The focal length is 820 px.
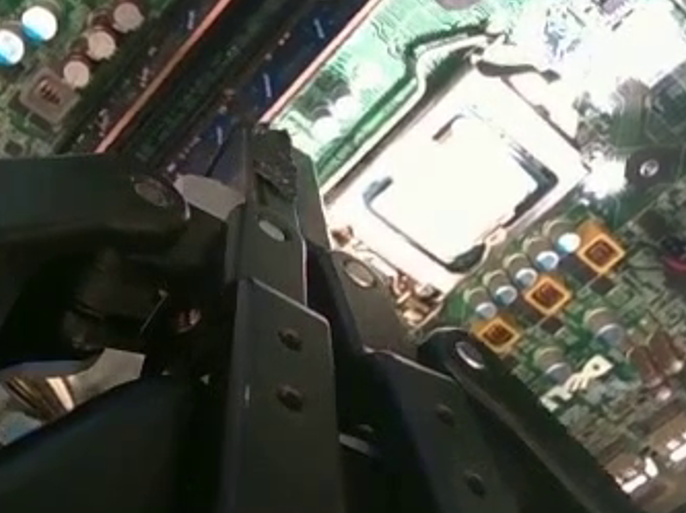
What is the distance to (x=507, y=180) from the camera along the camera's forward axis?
216mm

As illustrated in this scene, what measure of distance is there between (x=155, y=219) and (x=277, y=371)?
0.100ft

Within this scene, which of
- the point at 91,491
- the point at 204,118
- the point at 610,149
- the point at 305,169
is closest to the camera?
the point at 91,491

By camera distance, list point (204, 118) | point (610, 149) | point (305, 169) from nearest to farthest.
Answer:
point (305, 169)
point (204, 118)
point (610, 149)

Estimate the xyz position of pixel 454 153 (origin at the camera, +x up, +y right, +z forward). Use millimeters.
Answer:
(26, 27, 209)

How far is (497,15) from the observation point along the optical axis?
19.5 centimetres

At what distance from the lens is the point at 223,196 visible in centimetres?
12.4

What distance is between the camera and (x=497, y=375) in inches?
4.67

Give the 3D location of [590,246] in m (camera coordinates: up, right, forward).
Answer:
(0.003, 0.065, 0.229)

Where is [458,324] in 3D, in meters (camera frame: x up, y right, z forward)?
(-0.019, 0.032, 0.243)

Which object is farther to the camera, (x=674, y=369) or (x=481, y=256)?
(x=674, y=369)

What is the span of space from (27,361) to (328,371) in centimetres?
3.9

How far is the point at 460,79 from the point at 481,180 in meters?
0.03

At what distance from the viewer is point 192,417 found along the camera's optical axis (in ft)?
0.27

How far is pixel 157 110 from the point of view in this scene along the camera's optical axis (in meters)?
0.19

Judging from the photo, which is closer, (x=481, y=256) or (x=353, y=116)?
(x=353, y=116)

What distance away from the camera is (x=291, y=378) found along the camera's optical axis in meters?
0.09

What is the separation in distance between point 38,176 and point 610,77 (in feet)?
0.51

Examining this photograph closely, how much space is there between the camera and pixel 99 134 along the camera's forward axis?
17.3cm

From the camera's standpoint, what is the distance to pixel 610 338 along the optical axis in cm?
24.8

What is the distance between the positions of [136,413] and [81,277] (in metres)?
0.03

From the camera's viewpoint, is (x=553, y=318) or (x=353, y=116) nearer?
(x=353, y=116)
